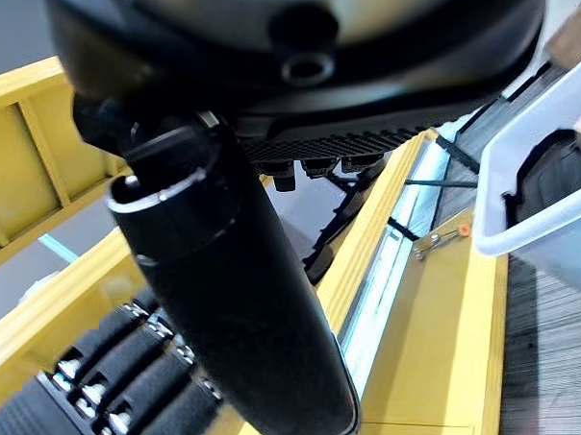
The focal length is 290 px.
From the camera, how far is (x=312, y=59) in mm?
52

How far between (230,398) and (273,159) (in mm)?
63

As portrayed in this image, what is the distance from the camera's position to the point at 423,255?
1115 millimetres

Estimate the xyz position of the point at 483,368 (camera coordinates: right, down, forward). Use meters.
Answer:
(0.400, 0.314, 0.598)

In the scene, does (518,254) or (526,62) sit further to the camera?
(518,254)

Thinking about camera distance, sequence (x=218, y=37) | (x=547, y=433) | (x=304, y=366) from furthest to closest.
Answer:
(x=547, y=433) > (x=304, y=366) > (x=218, y=37)

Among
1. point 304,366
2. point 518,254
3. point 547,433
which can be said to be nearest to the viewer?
point 304,366

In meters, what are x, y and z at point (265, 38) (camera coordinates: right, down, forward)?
(-0.004, -0.029, 0.049)

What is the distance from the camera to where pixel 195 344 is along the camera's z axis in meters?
0.064

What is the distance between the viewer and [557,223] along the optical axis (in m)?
0.359

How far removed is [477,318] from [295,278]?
2.652 ft

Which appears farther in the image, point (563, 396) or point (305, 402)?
point (563, 396)

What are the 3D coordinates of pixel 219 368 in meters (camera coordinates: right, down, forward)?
(-0.016, 0.035, 0.065)

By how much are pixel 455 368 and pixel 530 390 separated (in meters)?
0.176

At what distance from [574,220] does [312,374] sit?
42.8 centimetres

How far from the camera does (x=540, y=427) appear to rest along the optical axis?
0.578 m

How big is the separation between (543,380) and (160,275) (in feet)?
2.978

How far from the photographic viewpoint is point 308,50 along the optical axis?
0.050m

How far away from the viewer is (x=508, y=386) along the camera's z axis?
2.253 feet

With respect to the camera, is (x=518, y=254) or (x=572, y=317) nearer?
(x=518, y=254)

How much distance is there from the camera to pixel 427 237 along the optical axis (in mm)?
1188

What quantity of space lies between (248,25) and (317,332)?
6.5 cm

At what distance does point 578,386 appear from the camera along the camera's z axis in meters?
0.594
